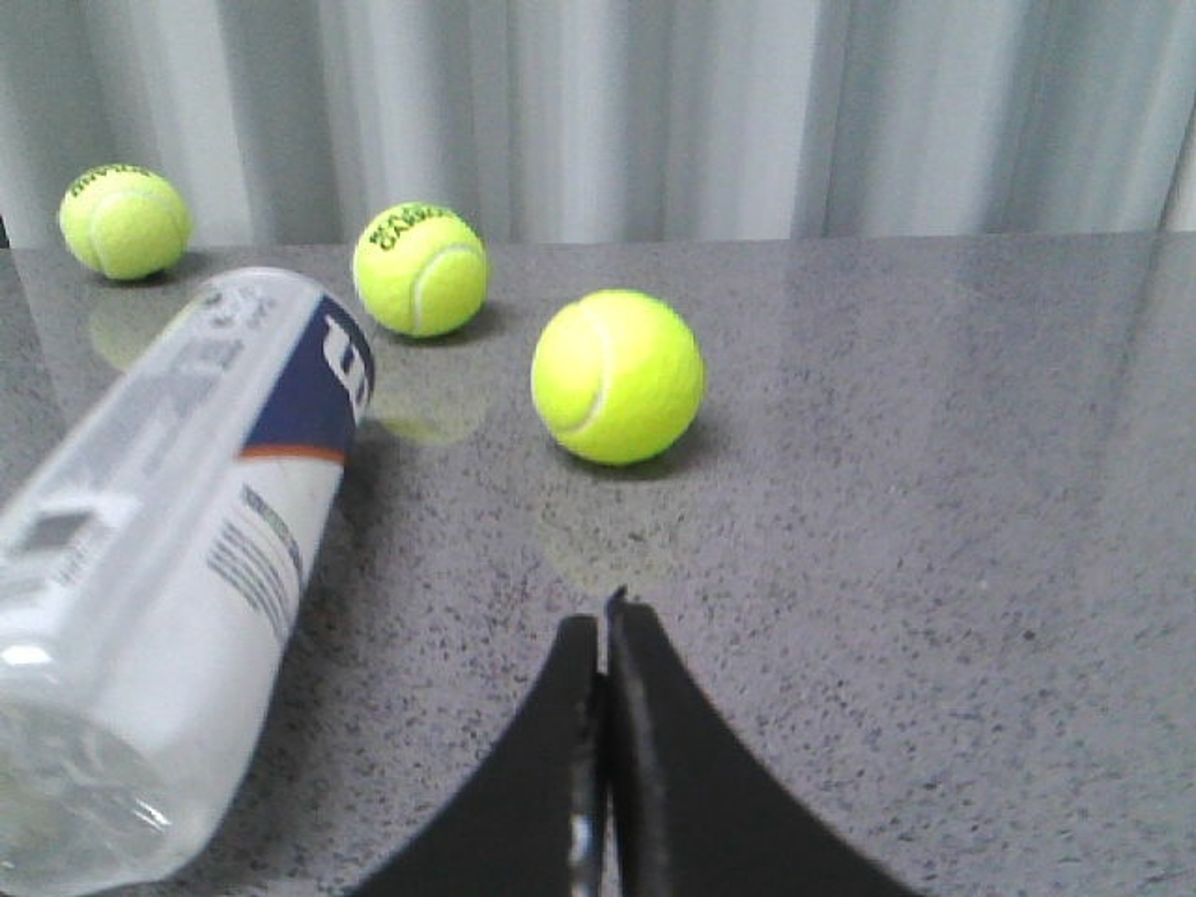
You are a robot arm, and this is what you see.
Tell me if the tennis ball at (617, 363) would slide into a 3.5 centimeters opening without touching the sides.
No

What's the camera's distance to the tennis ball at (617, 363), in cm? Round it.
33 centimeters

